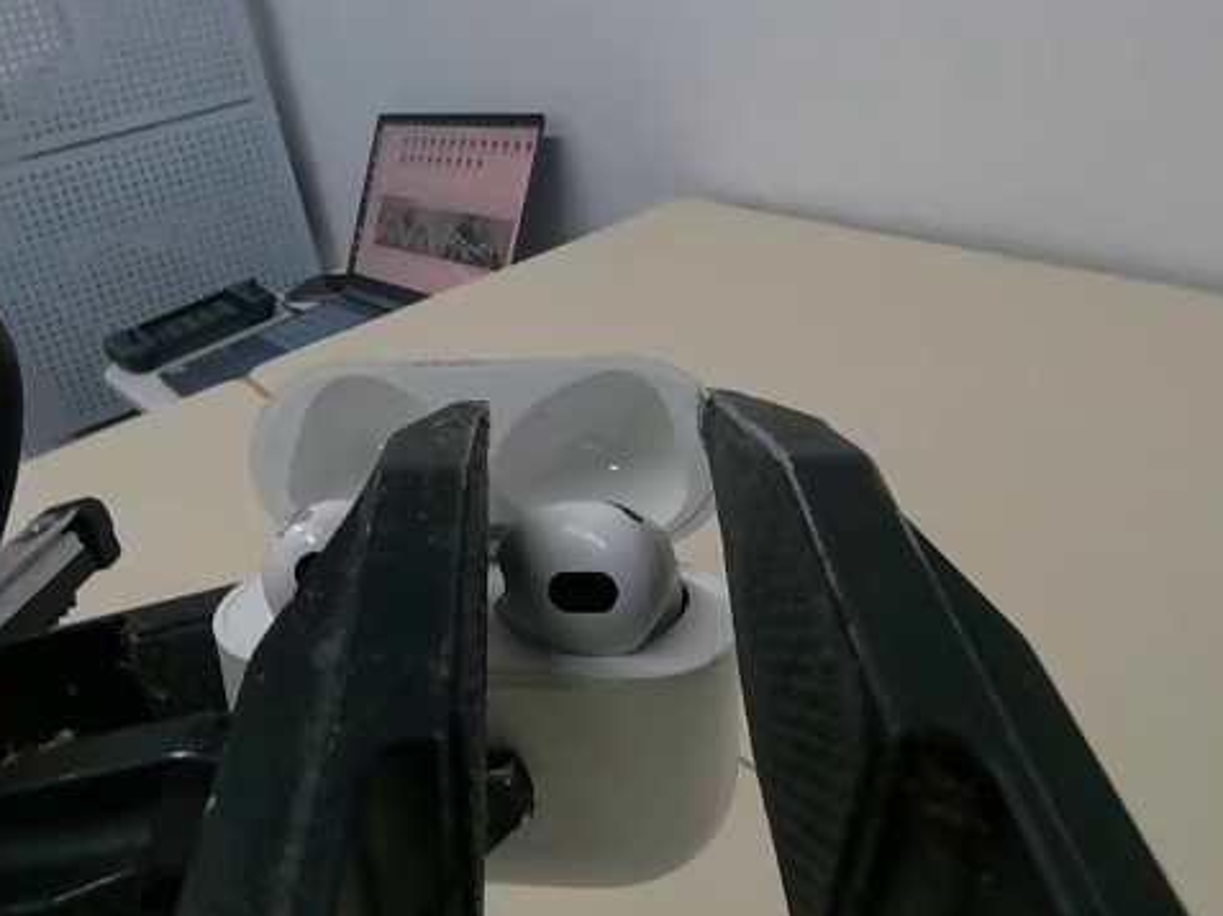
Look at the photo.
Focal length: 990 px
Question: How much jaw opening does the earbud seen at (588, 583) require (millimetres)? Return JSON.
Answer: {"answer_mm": 19}

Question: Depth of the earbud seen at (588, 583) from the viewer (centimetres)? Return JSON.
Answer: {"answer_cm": 10.4}

